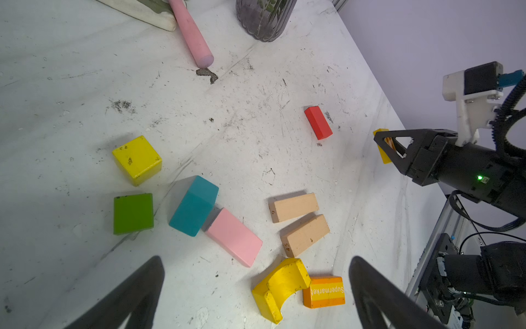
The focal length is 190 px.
direction to move the red block at column 313, row 112 to reach the teal block at column 198, row 202, left or right: left
Sliding the teal block at column 198, row 202 over to the red block at column 313, row 112 would move it in the image in this vertical direction: up.
The red block at column 313, row 112 sits, compared with the green block at column 132, row 207, to the right in the photo.
